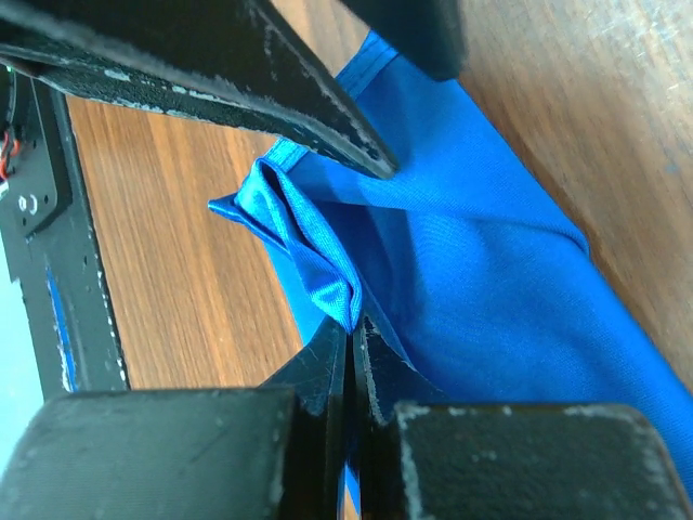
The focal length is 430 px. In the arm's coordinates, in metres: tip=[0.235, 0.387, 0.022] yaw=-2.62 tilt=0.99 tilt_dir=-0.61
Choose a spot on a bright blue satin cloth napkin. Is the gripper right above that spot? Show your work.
Bright blue satin cloth napkin: pixel (474, 276)
Where the gripper would land: (365, 314)
Gap right in the image ~ 0.043 m
Gap up in the image ~ 0.015 m
Image right, in the arm's axes = (cos(yaw), sin(yaw)) = (cos(-2.62), sin(-2.62)) = (-0.867, -0.498)
Image up, in the arm's axes = (-sin(yaw), cos(yaw)) = (0.498, -0.867)
Move = gap right * image right + gap up * image up = 0.043 * (-0.867, -0.498) + 0.015 * (0.498, -0.867) = (-0.030, -0.034) m
Goal = tip + move = (0.235, 0.387) + (-0.030, -0.034) = (0.205, 0.353) m
Length of the move = sqrt((-0.030)**2 + (-0.034)**2) = 0.045 m
Lined up (within 0.02 m)? 0.045 >= 0.02, so no
